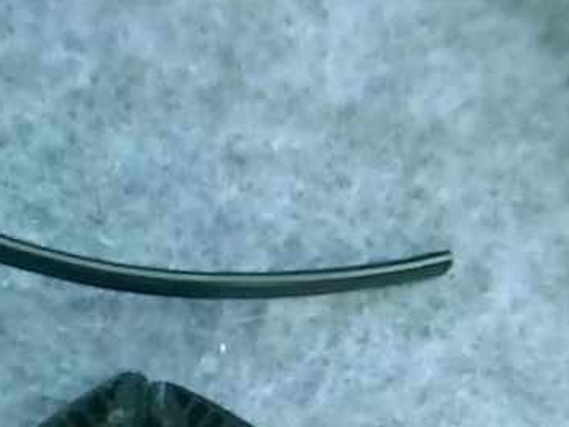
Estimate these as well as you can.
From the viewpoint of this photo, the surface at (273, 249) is 0.135 m away.
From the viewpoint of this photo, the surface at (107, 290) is 0.128 m away.
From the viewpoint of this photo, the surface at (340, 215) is 0.138 m away.
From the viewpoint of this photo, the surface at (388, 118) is 0.138 m away.
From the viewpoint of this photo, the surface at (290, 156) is 0.137 m away.
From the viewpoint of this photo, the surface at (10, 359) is 0.125 m away.
